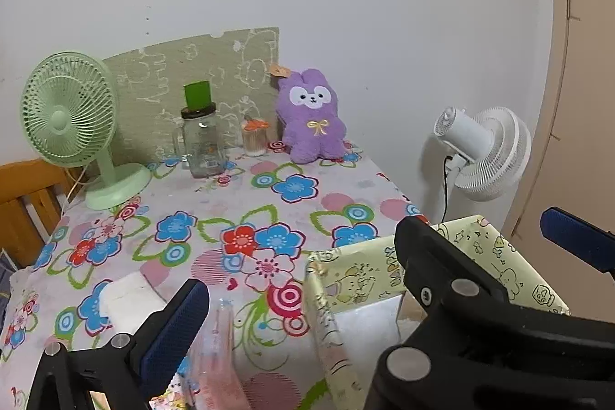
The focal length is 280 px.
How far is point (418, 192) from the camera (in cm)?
96.1
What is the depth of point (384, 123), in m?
0.772
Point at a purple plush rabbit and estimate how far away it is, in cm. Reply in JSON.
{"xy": [306, 105], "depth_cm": 56.6}
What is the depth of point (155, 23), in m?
0.448
